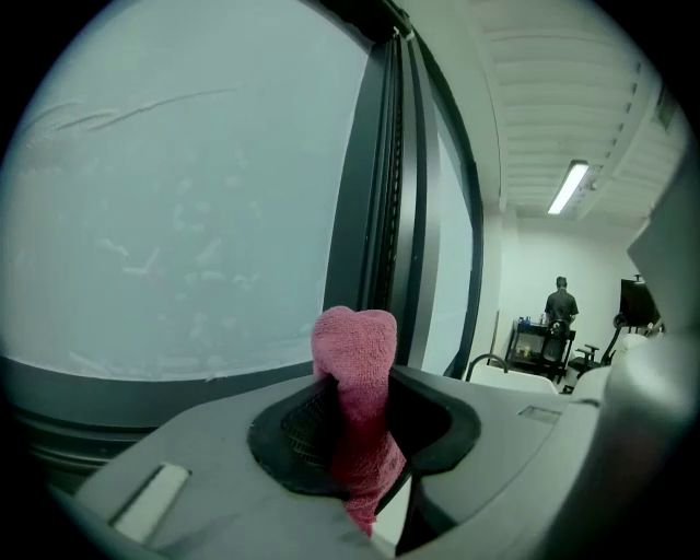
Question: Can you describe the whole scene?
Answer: A grey gripper with black jaws is holding a pink cloth close to a large, frosted-looking window with a dark frame. To the right, a room with white walls and a lit ceiling light stretches back. A person in dark clothes stands at the far end near a black cart with items on it.

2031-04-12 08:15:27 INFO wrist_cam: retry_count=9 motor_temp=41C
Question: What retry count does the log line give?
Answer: 9 retries

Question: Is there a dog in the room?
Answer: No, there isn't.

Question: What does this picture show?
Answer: A gripper holds a pink cloth in front of a large window with a dark frame, with a room and a person in the background.

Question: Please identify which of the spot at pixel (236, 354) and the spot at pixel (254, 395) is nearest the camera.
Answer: spot at pixel (254, 395)

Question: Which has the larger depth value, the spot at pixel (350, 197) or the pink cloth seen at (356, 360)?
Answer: spot at pixel (350, 197)

